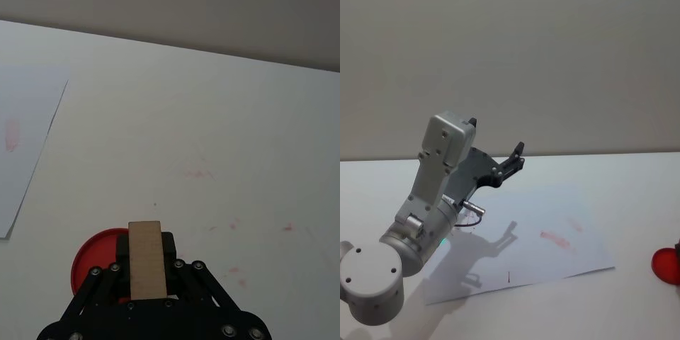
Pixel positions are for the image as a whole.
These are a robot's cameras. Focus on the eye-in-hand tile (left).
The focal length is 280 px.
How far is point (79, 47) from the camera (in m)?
0.33
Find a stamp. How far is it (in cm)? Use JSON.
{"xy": [146, 259], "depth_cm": 14.3}
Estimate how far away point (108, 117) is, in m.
0.28
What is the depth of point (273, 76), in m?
0.31
